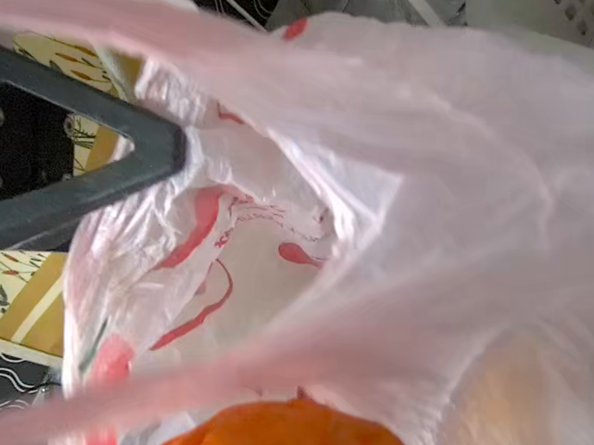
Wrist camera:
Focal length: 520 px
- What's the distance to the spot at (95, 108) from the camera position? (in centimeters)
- Maybe 17.2cm.
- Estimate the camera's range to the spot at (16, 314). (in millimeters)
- About 449mm.
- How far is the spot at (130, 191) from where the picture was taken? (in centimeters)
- Its depth is about 17.3cm.
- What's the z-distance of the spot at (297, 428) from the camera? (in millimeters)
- Depth: 78mm.
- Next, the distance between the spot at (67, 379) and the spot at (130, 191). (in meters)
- Somewhere around 0.061m.
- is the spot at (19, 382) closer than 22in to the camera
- nope
